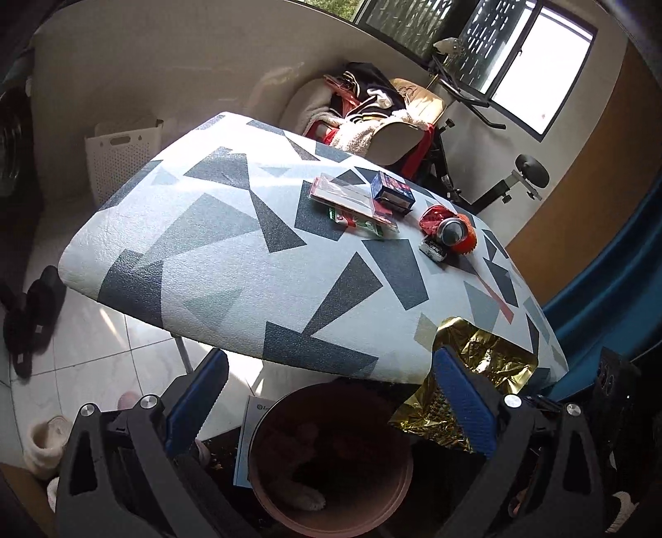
In camera coordinates, the small crushed pack at (432, 248) has a depth of 17 in.
In camera coordinates, the blue box at (392, 190) has a depth of 19 in.
In camera coordinates, the green-red wrapper at (355, 221) has a depth of 15 in.
In camera coordinates, the exercise bike at (532, 171) has a depth of 33 in.
In camera coordinates, point (196, 399) has a depth of 3 in.
In camera coordinates, the patterned table at (248, 265) has a depth of 11 in.
Depth-wise, of point (511, 225) and point (133, 279), the nearer is point (133, 279).
The camera depth at point (490, 222) is 50 in.
